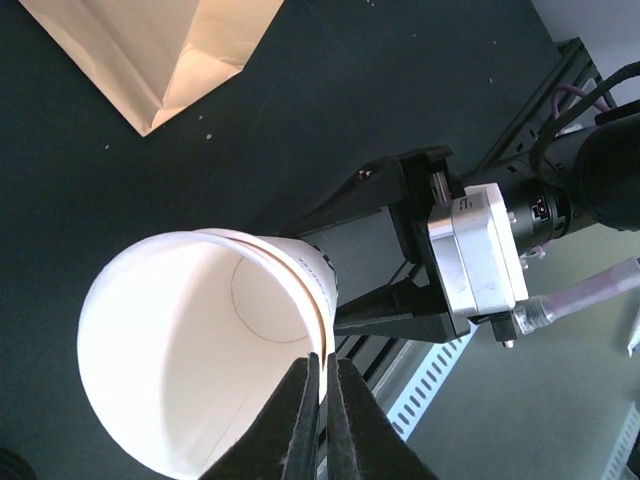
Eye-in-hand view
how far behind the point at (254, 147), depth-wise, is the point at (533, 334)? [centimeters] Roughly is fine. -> Roughly 15 centimetres farther from the camera.
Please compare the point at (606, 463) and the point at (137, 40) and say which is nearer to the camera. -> Closer: the point at (137, 40)
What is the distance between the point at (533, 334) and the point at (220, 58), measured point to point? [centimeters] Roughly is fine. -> 49 centimetres
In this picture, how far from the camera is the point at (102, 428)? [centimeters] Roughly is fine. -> 29 centimetres from the camera.
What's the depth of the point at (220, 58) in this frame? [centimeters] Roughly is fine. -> Somewhere near 32 centimetres.
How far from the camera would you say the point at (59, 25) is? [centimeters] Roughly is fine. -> 27 centimetres or so.
